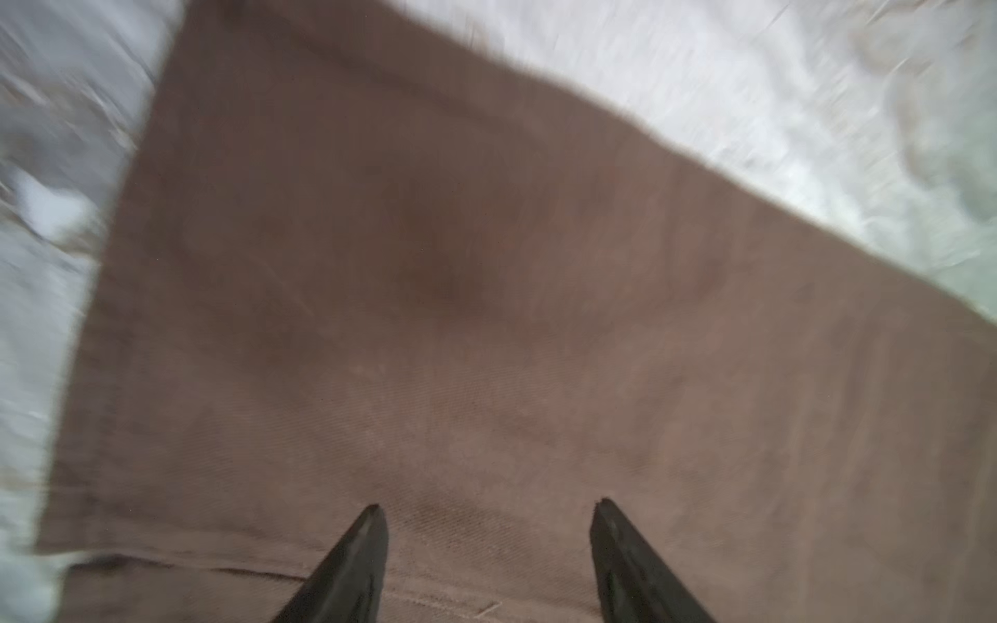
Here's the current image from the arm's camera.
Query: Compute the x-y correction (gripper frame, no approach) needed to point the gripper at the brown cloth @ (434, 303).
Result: left by 21 millimetres, up by 28 millimetres
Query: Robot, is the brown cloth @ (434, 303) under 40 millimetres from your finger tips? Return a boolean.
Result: false
